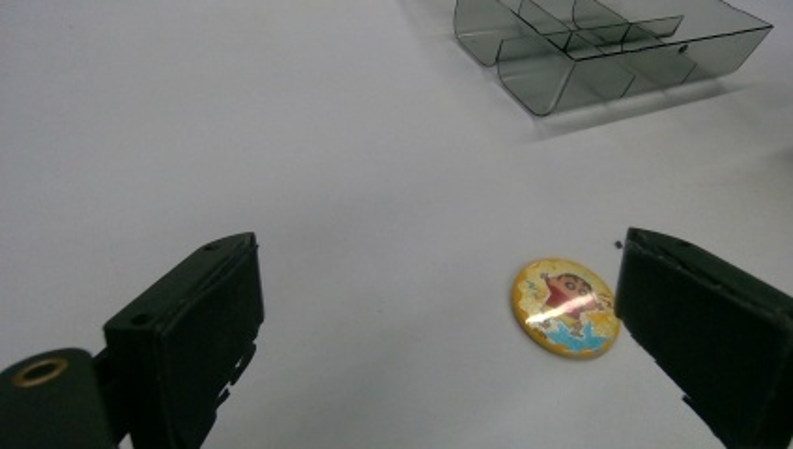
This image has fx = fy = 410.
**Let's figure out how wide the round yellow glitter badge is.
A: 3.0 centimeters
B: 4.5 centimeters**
B

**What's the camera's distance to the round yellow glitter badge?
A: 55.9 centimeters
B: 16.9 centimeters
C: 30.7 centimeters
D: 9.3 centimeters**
B

